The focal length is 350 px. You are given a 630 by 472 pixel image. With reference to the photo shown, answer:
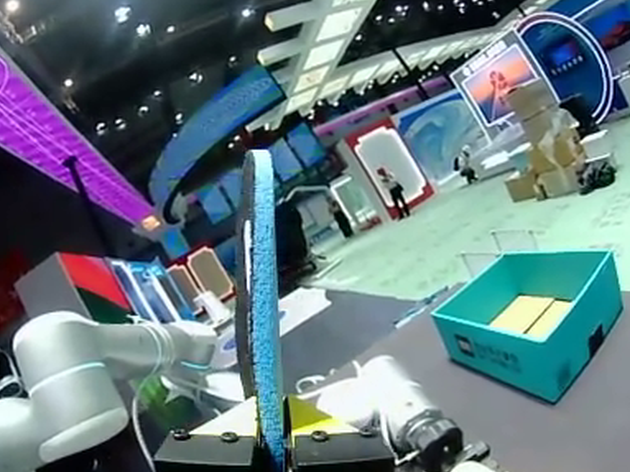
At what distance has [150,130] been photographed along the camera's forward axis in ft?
25.533

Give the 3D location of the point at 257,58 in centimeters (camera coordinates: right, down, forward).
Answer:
(-127.7, -436.9, 767.7)

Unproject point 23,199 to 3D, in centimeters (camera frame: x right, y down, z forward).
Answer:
(-657.9, -104.6, 594.2)

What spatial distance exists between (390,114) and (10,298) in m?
9.944

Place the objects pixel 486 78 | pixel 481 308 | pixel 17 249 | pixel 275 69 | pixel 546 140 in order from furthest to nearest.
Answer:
1. pixel 275 69
2. pixel 486 78
3. pixel 17 249
4. pixel 546 140
5. pixel 481 308

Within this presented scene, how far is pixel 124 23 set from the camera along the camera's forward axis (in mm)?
4886

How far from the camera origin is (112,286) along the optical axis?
577.0 centimetres

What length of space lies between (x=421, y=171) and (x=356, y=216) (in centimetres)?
204.5

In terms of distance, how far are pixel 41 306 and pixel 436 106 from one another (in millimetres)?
9585

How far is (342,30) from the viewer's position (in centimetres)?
771.0

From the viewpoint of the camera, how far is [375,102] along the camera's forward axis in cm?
886.5

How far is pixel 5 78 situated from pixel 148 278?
5.325 m

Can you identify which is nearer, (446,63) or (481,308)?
(481,308)

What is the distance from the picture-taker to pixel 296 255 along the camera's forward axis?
8.115 meters

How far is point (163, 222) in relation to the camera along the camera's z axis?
26.189 feet

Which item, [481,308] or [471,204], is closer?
[481,308]

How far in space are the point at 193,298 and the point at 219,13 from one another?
642.1 cm

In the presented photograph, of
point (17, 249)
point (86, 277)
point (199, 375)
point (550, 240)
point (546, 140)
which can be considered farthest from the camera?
point (17, 249)

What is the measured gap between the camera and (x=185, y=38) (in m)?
6.067

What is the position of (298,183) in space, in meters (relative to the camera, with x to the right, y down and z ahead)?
(-0.400, -1.329, 8.727)

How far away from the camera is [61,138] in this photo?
234.12 inches

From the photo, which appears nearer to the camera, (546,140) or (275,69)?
(546,140)

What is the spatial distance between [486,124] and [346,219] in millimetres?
4270
